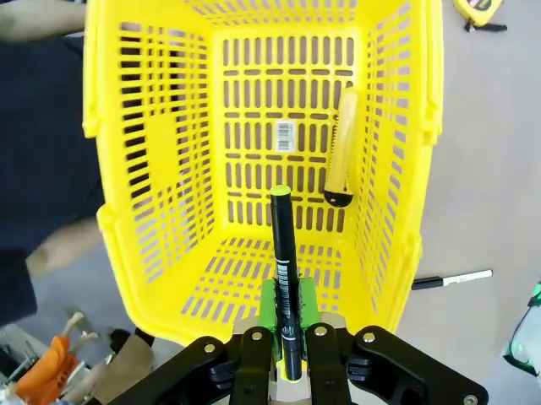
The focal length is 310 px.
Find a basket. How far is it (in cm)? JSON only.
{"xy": [397, 126], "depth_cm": 20.9}
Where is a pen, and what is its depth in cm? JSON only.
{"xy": [283, 237], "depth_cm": 12.9}
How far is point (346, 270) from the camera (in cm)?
34.9
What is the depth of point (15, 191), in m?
0.279
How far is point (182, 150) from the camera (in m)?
0.337
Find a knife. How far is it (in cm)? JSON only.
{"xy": [342, 143], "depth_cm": 34.3}
